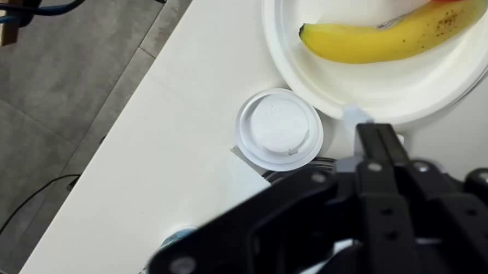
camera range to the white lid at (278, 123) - 43 centimetres.
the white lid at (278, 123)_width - 9 centimetres.
